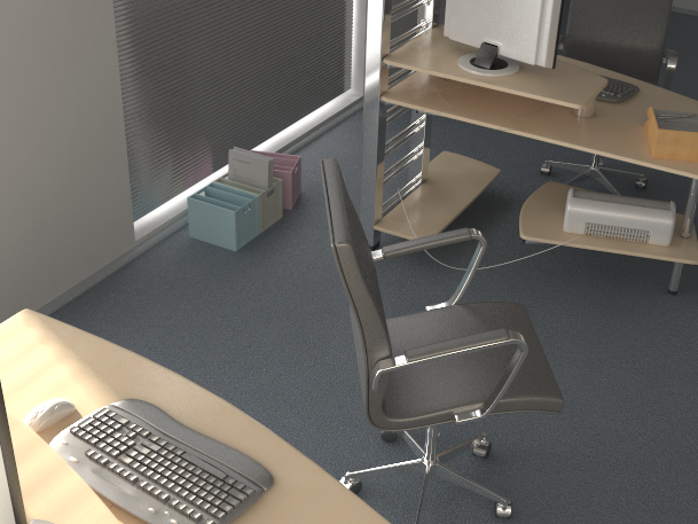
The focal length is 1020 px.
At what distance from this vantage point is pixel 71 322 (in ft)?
13.0

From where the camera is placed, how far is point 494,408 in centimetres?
275

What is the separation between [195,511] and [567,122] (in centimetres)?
243

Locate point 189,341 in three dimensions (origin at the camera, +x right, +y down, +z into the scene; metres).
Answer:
(-0.59, 0.30, 3.88)

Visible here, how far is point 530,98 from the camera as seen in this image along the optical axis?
13.6ft

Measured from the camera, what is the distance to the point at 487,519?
122 inches

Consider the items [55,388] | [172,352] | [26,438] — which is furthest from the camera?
[172,352]

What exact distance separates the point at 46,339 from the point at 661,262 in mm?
2847

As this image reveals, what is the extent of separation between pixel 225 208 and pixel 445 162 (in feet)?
3.82

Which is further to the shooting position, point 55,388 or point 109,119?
point 109,119

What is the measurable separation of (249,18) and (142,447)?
2979 mm

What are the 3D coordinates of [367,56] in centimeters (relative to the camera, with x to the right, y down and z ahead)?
(7, -82, 404)

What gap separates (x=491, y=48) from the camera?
155 inches

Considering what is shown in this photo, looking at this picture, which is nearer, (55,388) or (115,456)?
(115,456)

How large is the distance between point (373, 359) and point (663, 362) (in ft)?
5.42

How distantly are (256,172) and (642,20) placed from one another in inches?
78.5

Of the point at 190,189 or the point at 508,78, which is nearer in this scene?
the point at 508,78

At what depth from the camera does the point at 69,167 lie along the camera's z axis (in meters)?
3.92

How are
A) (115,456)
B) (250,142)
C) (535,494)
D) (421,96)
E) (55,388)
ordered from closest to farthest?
(115,456)
(55,388)
(535,494)
(421,96)
(250,142)

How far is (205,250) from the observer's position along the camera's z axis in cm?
445

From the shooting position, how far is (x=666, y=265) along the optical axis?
4443mm

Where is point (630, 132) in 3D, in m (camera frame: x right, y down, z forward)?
(1.09, -0.50, 3.87)

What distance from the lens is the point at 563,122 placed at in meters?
3.93
